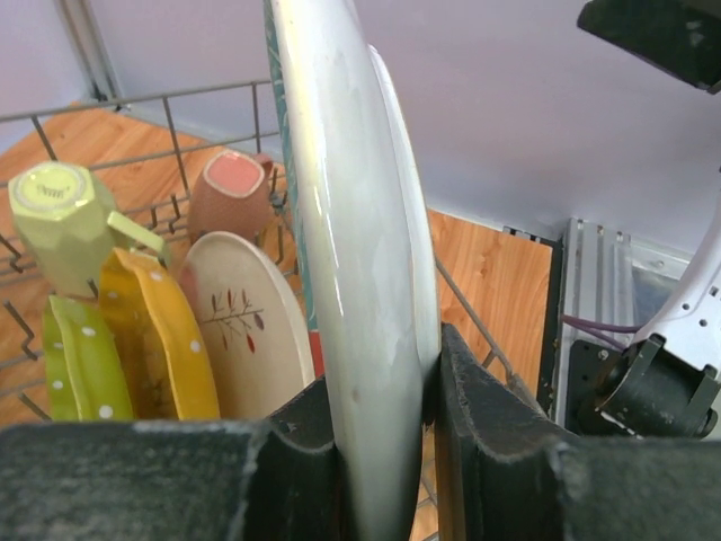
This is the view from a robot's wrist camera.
What's the camera depth reading for the spot at <279, 224>? Reply in plain English. -> From the lens, the spot at <279, 224> is about 0.583 meters away.
How far from the spot at <92, 335> is the spot at <632, 212>? Reply in plain English. -> The 3D distance between the spot at <632, 212> and the spot at <92, 335> comes to 0.644 meters.
The spot at <319, 213> and the spot at <646, 92>: distance? Reply in plain English. -> Straight-line distance, the spot at <319, 213> to the spot at <646, 92>: 0.582 meters.
